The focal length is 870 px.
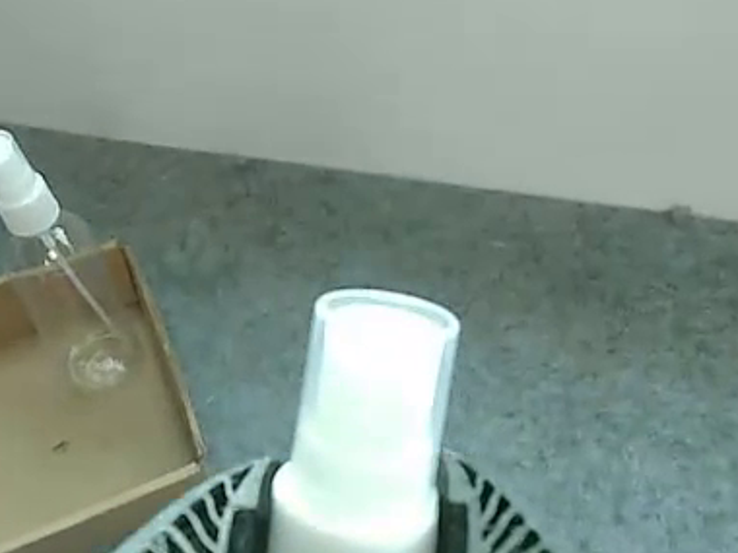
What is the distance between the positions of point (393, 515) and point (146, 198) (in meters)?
0.458

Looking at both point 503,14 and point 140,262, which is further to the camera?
point 140,262

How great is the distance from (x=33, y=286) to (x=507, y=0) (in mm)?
262

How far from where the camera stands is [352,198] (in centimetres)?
52.8

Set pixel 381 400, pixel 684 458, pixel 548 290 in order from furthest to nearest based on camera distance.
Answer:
pixel 548 290 → pixel 684 458 → pixel 381 400

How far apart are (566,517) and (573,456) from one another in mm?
31

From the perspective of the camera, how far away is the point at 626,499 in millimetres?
379

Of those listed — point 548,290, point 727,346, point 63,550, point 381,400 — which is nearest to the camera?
point 381,400

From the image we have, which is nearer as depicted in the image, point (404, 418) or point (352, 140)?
point (404, 418)

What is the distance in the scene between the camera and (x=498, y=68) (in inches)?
18.30

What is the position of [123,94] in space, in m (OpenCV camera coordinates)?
(-0.153, -0.113, 0.556)

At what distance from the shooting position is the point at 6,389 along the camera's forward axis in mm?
446

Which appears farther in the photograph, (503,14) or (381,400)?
(503,14)

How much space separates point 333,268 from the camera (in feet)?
1.603

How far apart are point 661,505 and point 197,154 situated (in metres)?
0.353

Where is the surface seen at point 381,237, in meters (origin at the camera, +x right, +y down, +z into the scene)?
(0.007, -0.022, 0.503)

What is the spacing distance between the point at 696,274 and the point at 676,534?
15.5 cm

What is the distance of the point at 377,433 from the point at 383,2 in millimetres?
380

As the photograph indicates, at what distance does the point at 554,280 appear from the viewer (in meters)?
0.470

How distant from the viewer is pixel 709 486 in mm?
380

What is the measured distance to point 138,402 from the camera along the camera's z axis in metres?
0.434

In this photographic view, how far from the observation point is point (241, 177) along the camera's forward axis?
548 millimetres

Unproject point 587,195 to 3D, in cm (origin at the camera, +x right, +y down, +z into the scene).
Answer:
(12.7, -4.7, 50.8)
